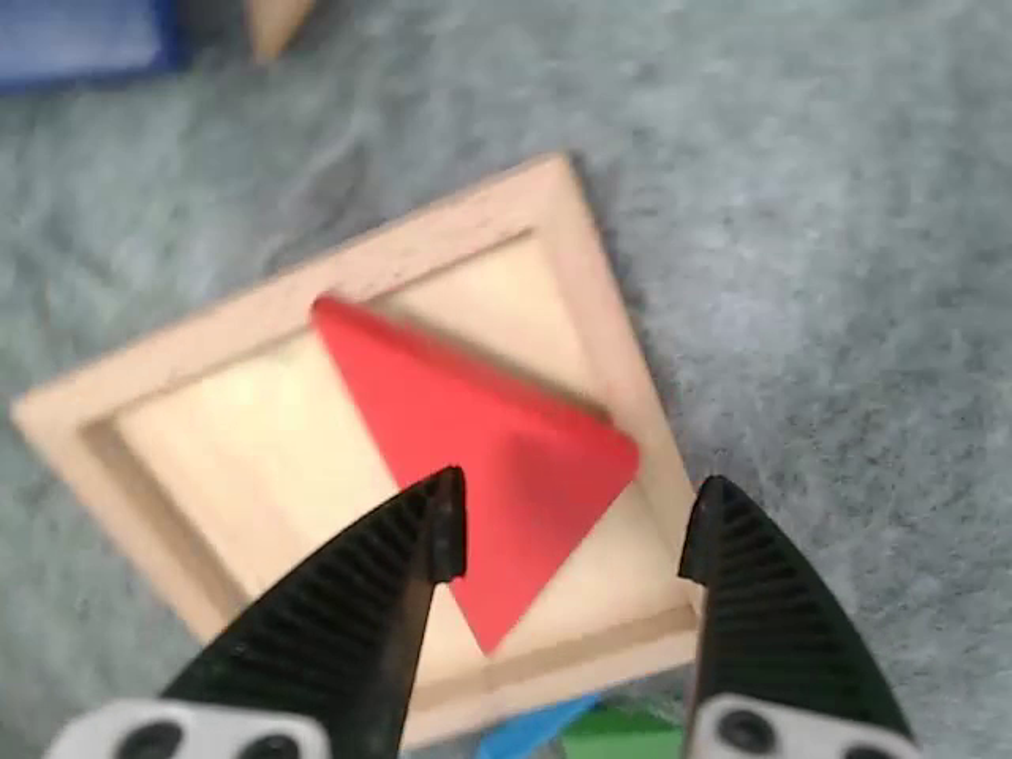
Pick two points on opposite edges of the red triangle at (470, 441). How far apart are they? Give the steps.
Physical span ≈ 4.0 cm
Edges: (395, 480), (558, 396)
Span in the image = √((558 − 395)² + (480 − 396)²) = 183 px
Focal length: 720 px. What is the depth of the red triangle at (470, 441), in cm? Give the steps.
Depth = focal length × physical span / span in the image = 720 × 4.0 / 183 = 15.7 cm
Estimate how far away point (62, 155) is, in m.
0.141
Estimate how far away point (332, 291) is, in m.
0.145
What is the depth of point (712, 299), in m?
0.148
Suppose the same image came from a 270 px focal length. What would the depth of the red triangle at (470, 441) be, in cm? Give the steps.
Depth = focal length × physical span / span in the image = 270 × 4.0 / 183 = 5.9 cm
